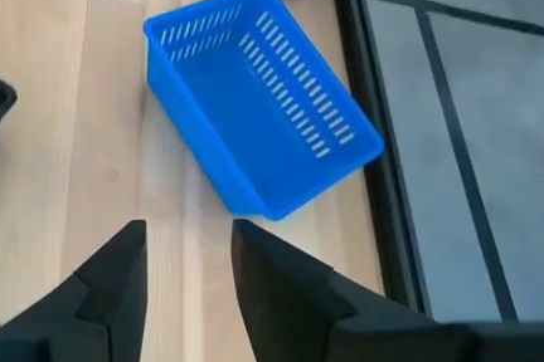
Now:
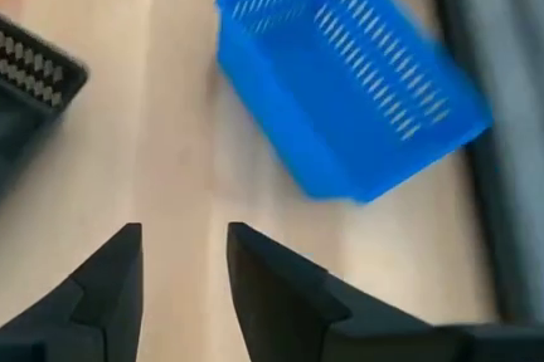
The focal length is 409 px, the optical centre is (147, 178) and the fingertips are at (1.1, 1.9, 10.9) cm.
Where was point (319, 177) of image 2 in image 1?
[238, 196]
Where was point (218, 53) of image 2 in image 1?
[147, 77]
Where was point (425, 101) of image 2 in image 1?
[333, 124]
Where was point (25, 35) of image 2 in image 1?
out of view
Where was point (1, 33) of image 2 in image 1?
out of view
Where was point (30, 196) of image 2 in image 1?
out of view
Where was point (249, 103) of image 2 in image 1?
[177, 125]
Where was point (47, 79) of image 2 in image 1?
out of view
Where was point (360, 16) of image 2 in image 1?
[277, 47]
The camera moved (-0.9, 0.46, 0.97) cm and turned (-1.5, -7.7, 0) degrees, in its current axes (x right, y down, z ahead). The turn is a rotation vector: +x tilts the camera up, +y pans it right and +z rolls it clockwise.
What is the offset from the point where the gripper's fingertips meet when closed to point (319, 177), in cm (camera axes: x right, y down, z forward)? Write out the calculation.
Match in image 1: (238, 196)
Lens distortion: small
Without the rotation = (238, 196) rotated by (1.5, 7.7, 0) degrees = (298, 186)
Disparity in x = 298 − 319 = -21 px
Pixels from centre = 298 − 147 = 151 px
Depth = (focal length × move right − pixels from centre × move ahead) ÷ disparity = (409 × (-0.9) − 151 × 0.97) ÷ (-21) = (-368.1 − 146.47) ÷ (-21) = -514.57 ÷ (-21) = 24.5 cm
Right of the camera = (x − centre x) × depth ÷ focal length = (319 − 147) × 24.5 ÷ 409 = 10.3 cm
Down from the camera = (y − centre y) × depth ÷ focal length = (177 − 178) × 24.5 ÷ 409 = -0.1 cm
Offset = (right, down, depth) − fingertips = (10.3, -0.1, 24.5) − (1.1, 1.9, 10.9) = (9.2, -2.0, 13.6) cm
If I closed now, would that point be between the fingertips? no
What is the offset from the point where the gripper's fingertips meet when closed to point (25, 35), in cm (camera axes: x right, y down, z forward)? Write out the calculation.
Match in image 1: out of view, so can't triangulate
Depth by eye ≈ 22.8 cm
Right of the camera = (x − centre x) × depth ÷ focal length = (25 − 147) × 22.8 ÷ 409 = -6.8 cm
Down from the camera = (y − centre y) × depth ÷ focal length = (35 − 178) × 22.8 ÷ 409 = -8.0 cm
Offset = (right, down, depth) − fingertips = (-6.8, -8.0, 22.8) − (1.1, 1.9, 10.9) = (-7.9, -9.9, 11.9) cm
If I closed now, would that point be between the fingertips? no
